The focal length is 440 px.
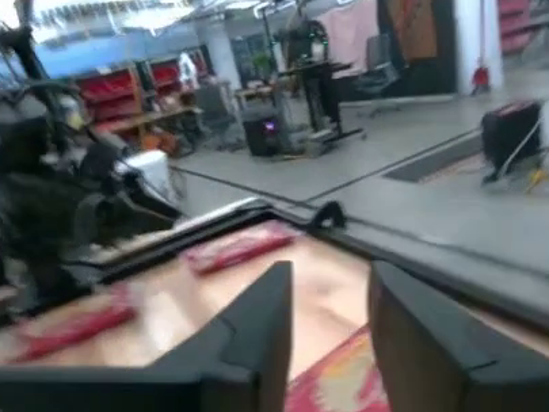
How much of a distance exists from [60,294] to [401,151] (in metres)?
4.023

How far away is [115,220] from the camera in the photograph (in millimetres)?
529

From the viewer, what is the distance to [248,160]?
5.274 metres

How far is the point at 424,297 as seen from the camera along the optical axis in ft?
0.272

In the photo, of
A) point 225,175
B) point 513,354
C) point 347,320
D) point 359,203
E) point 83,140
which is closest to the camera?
point 513,354

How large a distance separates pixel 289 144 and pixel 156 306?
4.570 meters

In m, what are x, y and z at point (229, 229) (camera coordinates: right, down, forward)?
(-0.079, 0.042, 0.787)

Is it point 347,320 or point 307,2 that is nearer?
point 347,320

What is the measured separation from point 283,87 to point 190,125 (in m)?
1.288

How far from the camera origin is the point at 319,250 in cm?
64.5

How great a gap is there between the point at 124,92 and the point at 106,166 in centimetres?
500.5

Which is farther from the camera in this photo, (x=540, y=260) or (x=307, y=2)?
(x=307, y=2)

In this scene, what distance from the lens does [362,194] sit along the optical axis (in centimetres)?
344.5

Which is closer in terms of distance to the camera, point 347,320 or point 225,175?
point 347,320

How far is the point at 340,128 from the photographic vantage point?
5344 millimetres

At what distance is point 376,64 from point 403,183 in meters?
2.771

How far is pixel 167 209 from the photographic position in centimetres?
59.9

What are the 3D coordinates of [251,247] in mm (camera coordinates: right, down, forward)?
(-35, 65, 693)

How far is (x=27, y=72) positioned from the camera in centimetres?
140.2

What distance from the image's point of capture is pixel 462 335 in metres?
0.067

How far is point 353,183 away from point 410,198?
71.2 cm

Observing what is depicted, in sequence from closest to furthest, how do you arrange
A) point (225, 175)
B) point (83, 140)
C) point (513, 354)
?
point (513, 354), point (83, 140), point (225, 175)

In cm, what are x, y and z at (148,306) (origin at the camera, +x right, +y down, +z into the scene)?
(-17.0, 13.7, 60.1)
